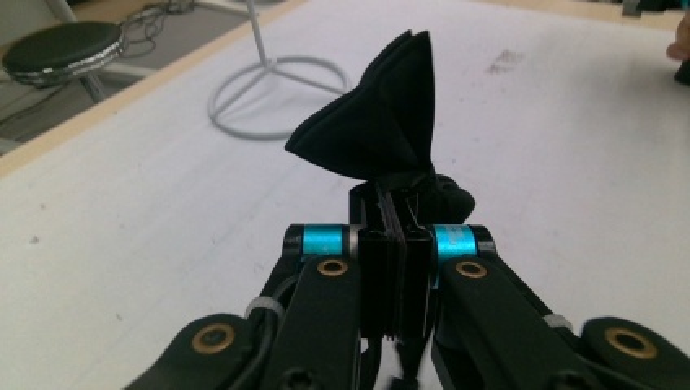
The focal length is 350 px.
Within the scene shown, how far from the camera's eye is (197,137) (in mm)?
303

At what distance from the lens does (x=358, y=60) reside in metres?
0.372

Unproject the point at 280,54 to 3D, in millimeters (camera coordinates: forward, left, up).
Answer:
(395, 72, 158)

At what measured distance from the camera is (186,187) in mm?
263

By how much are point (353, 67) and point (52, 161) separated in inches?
11.18

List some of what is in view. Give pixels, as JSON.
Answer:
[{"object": "black bow tie", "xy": [378, 132]}]

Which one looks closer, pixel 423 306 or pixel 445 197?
pixel 423 306

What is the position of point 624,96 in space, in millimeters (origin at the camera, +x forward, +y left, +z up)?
(303, -241, 85)

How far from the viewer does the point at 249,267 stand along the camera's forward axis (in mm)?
214

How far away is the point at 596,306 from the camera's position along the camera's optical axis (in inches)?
7.24

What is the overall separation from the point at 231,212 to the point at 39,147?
0.801 ft

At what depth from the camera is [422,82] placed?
101 mm

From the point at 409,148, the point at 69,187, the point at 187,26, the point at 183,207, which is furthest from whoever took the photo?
the point at 187,26

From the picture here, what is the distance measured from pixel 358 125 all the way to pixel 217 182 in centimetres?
18.9

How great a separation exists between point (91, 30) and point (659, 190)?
134.9 cm

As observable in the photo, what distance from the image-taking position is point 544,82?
32.5 centimetres

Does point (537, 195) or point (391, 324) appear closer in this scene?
point (391, 324)

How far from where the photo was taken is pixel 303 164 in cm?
27.1
